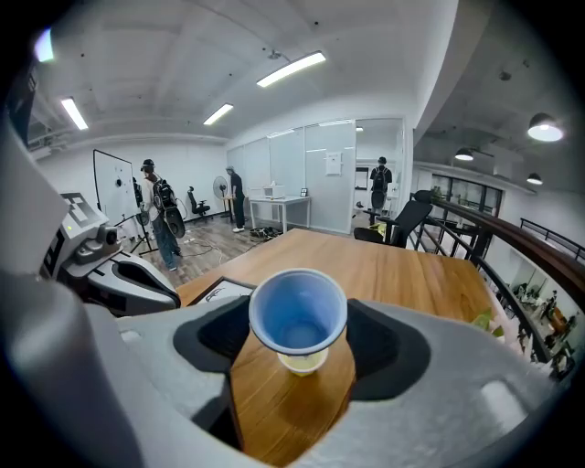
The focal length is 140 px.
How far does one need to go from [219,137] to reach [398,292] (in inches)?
233.05

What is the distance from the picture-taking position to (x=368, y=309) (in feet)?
0.214

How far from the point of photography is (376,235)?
1.604 metres

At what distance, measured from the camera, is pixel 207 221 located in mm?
4250

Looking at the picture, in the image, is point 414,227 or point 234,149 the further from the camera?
point 234,149

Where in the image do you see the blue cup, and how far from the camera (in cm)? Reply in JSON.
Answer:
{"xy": [298, 312], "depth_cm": 11.1}

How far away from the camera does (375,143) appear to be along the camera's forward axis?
3.481 metres

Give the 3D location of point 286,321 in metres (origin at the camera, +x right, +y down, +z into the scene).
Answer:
(-0.008, 0.080, 0.109)

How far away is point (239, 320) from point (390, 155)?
4947 millimetres

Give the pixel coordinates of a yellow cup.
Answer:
(302, 364)

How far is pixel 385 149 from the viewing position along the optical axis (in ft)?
11.157

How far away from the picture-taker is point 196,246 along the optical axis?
2.465 metres

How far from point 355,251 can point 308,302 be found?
1.758 feet

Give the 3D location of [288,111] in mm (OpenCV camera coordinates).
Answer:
(-168, -2957, 2800)

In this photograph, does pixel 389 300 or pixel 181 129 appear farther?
pixel 181 129

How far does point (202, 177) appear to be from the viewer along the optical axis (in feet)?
13.708

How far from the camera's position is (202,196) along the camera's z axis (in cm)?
431.6

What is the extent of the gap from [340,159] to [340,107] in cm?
113.1

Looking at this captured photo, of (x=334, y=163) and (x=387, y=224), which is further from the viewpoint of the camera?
(x=334, y=163)
